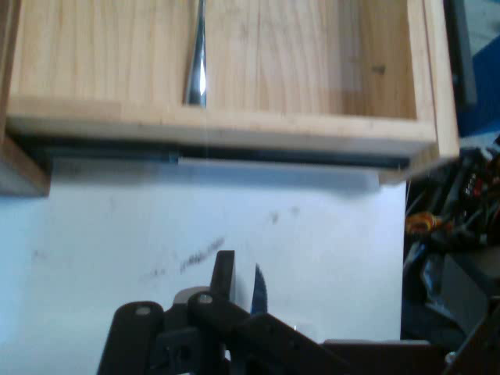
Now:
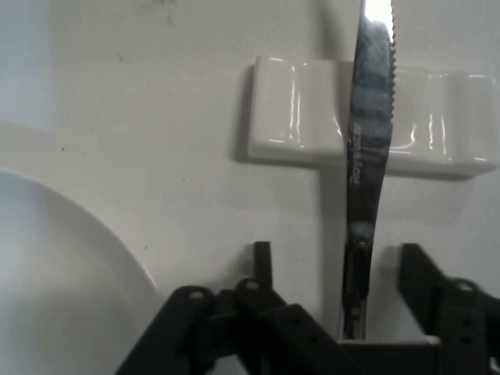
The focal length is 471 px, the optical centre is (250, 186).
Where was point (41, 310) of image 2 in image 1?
out of view
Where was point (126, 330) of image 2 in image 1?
out of view
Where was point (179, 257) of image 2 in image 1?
out of view
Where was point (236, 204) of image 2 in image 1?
out of view
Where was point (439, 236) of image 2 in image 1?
out of view
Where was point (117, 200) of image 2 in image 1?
out of view
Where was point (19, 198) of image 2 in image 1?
out of view
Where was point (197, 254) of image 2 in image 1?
out of view
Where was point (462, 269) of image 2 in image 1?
out of view
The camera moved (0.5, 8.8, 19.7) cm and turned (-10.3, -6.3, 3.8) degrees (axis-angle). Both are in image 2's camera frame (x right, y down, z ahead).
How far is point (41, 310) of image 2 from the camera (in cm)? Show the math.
In image 1: out of view, so can't triangulate
Estimated depth ~ 18.4 cm
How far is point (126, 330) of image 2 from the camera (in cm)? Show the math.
In image 1: out of view, so can't triangulate
Estimated depth ~ 18.1 cm
